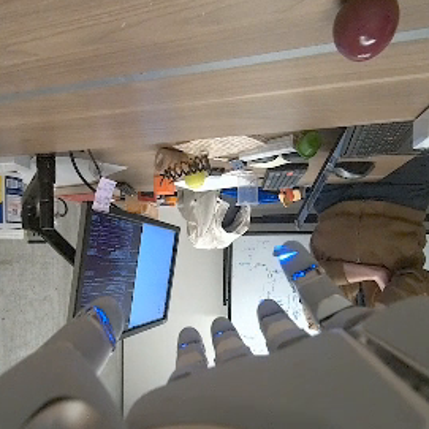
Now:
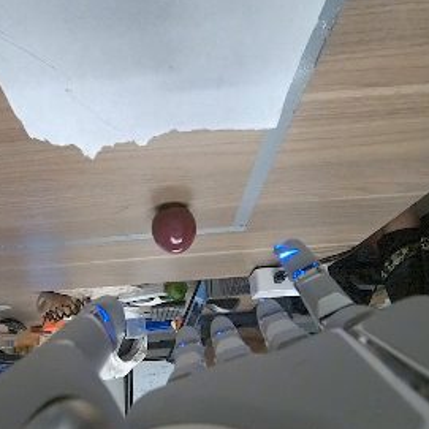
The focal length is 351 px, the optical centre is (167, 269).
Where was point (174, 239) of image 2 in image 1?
[365, 39]
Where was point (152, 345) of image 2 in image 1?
[255, 220]
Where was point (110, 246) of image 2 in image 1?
[260, 70]
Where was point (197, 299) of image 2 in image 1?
[333, 157]
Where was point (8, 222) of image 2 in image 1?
[158, 34]
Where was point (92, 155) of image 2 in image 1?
out of view
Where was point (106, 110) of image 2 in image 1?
out of view
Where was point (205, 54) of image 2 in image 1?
out of view
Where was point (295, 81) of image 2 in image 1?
out of view
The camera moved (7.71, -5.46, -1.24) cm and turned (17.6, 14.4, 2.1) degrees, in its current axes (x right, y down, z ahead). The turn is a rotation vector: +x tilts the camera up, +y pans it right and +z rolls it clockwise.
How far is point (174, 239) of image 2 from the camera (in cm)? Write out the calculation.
Same point in image 1: (365, 39)
Lens distortion: small, but non-square pixels can throw off triangulation
Depth by eye ≈ 40.5 cm
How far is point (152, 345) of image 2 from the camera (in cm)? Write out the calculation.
Same point in image 1: (255, 220)
Lens distortion: small, but non-square pixels can throw off triangulation
Depth by eye ≈ 217.3 cm
